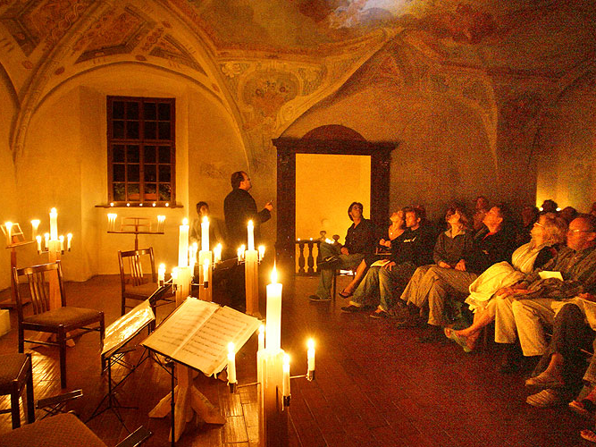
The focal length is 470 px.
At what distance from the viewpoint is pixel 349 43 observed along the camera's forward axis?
769cm

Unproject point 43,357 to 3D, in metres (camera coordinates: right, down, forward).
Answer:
(-2.52, 1.32, 4.56)

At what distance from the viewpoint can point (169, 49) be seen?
7.88 m

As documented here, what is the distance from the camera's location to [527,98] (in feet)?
28.1

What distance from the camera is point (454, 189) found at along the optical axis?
9.24 m

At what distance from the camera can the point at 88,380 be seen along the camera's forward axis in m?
4.01

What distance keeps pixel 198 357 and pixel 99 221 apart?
778 cm

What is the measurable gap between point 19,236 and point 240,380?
6131 millimetres

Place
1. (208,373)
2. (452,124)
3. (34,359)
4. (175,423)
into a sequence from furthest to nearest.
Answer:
(452,124) → (34,359) → (175,423) → (208,373)

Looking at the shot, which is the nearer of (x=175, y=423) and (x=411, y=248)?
(x=175, y=423)

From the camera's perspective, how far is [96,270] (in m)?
9.33

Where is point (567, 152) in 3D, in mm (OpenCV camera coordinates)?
(5792, -1526, 10135)

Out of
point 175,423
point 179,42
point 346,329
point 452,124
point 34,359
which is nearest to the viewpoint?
point 175,423

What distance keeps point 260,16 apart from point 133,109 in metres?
3.93

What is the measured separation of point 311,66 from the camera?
7.95m

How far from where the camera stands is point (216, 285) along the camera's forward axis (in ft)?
26.5

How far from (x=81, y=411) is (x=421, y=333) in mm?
3634

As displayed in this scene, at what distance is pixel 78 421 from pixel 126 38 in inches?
276

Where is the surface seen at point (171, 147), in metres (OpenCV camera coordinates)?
(-2.63, -1.58, 9.61)

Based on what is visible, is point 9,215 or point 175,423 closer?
point 175,423

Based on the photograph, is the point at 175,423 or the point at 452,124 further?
the point at 452,124

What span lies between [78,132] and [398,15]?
6.09 metres

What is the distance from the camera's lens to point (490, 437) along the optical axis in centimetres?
314
